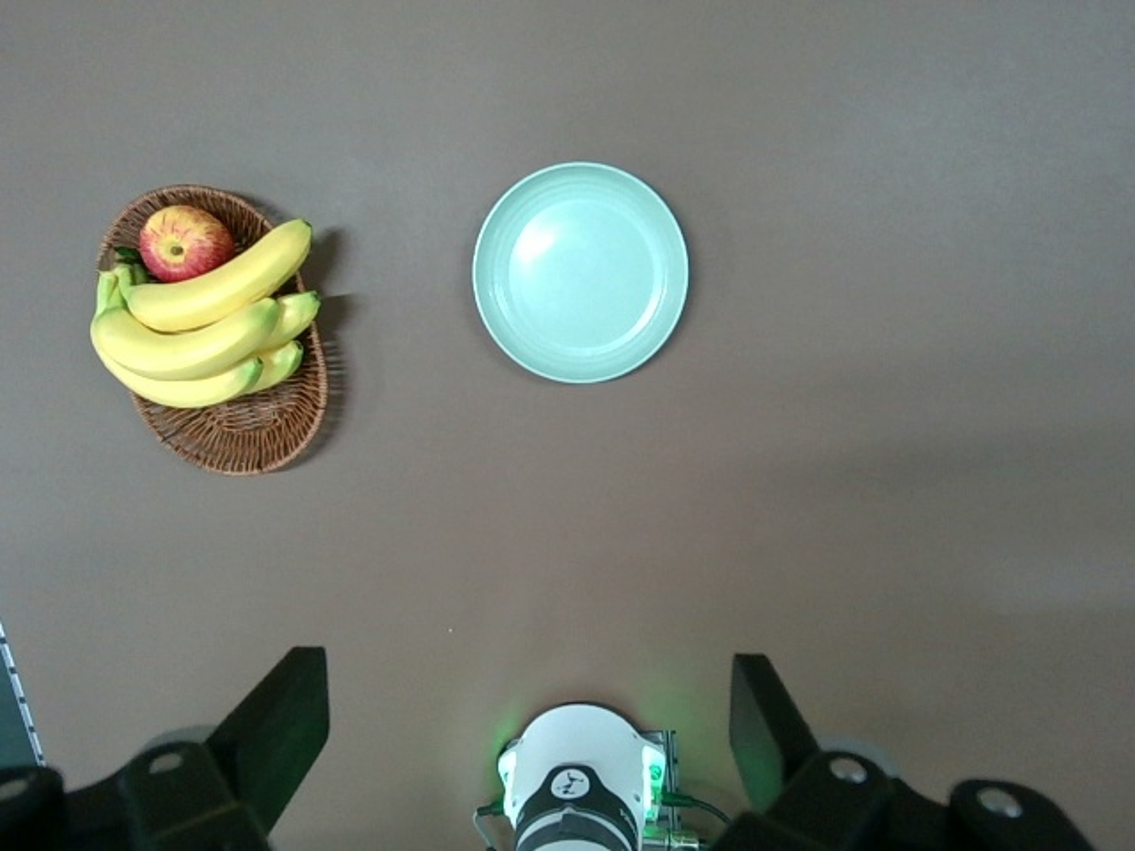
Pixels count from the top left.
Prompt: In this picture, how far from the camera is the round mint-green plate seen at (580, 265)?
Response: 64.8 centimeters

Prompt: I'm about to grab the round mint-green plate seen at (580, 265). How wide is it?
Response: 19.6 centimeters

